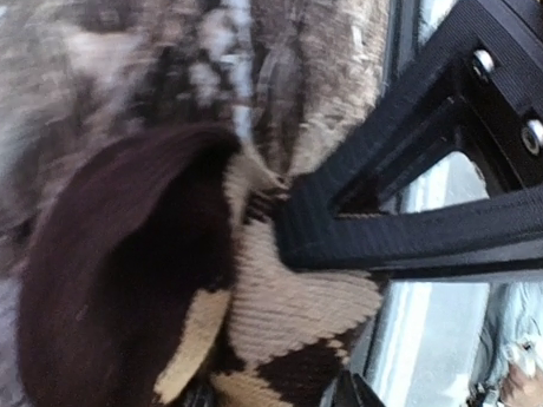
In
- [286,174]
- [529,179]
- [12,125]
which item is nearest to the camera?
[12,125]

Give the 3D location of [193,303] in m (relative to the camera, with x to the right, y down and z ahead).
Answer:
(-0.017, 0.022, 0.085)

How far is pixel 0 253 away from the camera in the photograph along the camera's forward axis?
0.198 ft

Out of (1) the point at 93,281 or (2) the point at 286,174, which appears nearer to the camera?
(1) the point at 93,281

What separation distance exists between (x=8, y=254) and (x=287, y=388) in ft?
0.20

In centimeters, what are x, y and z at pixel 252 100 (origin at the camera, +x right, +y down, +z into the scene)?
(-0.5, -2.8, 11.0)

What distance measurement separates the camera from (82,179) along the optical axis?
72 mm

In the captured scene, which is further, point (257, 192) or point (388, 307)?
point (388, 307)

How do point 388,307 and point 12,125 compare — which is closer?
point 12,125

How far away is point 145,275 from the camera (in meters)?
0.08

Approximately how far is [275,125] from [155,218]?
5.3 centimetres

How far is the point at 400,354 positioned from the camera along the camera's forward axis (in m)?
0.23

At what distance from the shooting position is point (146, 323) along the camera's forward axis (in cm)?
8.0

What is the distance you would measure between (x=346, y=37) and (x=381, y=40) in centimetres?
3.9

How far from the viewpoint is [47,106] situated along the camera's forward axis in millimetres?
65

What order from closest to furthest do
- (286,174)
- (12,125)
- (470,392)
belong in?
(12,125), (286,174), (470,392)

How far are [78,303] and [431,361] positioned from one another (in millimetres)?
303

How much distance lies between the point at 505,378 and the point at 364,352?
835mm

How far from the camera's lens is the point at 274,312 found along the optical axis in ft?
0.28

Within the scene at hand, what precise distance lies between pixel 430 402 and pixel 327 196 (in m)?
0.33

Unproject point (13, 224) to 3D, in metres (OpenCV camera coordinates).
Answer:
(-0.046, 0.004, 0.062)

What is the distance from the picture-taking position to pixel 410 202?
0.21 meters

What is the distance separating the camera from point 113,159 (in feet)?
0.25
